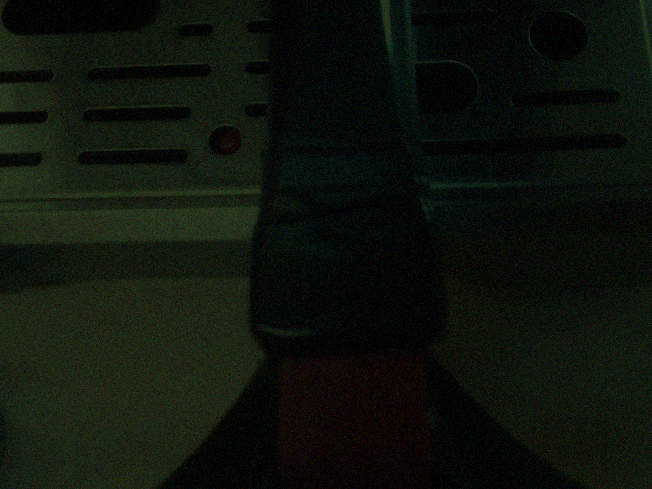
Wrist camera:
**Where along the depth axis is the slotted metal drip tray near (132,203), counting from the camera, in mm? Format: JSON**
{"estimate_mm": 206}

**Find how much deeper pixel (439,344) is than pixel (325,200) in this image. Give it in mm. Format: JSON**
{"estimate_mm": 151}

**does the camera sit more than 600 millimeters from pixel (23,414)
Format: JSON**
{"estimate": false}

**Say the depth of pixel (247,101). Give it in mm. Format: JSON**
{"estimate_mm": 212}

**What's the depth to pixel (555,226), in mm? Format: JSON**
{"estimate_mm": 199}

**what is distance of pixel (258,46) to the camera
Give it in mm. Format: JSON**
{"estimate_mm": 217}

